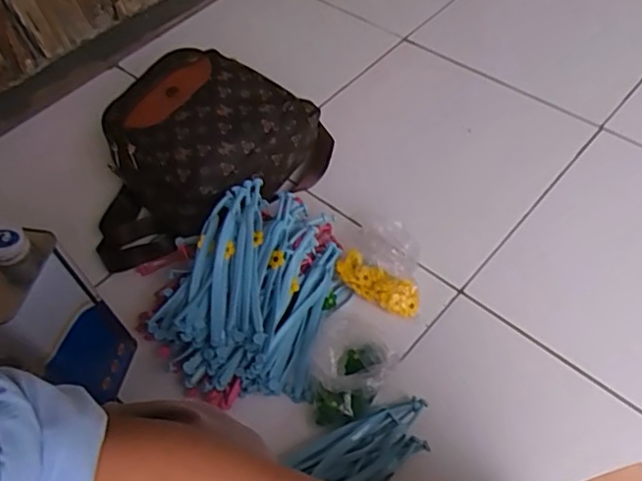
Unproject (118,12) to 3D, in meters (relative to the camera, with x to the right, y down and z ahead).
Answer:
(-0.364, -0.410, 1.014)

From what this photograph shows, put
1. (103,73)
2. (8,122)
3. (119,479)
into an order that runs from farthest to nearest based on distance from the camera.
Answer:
(103,73) > (8,122) > (119,479)

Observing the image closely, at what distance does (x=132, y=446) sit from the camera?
0.950 feet

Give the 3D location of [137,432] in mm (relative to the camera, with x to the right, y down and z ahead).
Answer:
(-96, 101, 297)

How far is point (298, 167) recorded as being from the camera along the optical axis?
2.779 ft

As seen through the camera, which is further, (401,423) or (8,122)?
(8,122)

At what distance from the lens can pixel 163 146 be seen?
0.745 metres

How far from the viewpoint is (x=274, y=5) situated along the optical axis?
112.5 centimetres

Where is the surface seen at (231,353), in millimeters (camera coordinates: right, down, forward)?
(-106, 134, 665)

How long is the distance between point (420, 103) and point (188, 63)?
380 millimetres

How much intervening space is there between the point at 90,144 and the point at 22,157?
4.47 inches

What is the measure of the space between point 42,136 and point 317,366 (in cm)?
66.2

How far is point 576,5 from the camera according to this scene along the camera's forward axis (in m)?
1.165

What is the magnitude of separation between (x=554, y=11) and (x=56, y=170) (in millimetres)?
1026

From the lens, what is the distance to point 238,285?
0.662 metres

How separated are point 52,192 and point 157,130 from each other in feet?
1.162

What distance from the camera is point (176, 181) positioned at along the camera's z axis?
74.4 centimetres

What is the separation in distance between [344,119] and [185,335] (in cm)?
47.5

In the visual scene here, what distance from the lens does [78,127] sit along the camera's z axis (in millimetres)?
997

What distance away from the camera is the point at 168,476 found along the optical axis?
0.281 m

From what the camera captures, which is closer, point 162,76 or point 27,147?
point 162,76

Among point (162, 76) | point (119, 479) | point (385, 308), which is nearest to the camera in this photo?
point (119, 479)

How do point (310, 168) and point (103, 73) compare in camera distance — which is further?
point (103, 73)
